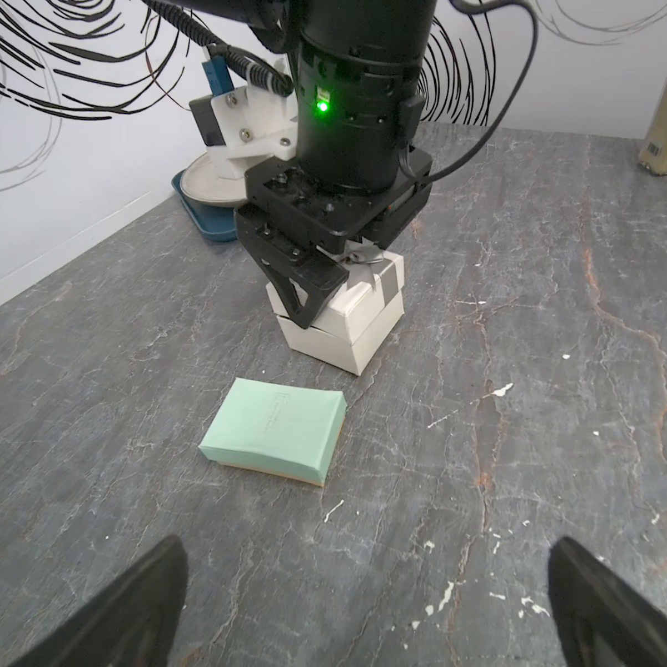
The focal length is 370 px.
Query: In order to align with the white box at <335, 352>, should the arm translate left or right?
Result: left
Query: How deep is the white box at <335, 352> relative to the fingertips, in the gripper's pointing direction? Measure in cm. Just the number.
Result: 18.1
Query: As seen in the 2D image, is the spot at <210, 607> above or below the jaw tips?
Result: below
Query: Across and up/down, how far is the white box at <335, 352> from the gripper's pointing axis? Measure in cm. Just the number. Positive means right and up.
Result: -2.5, -4.8
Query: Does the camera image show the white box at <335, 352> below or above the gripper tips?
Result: above
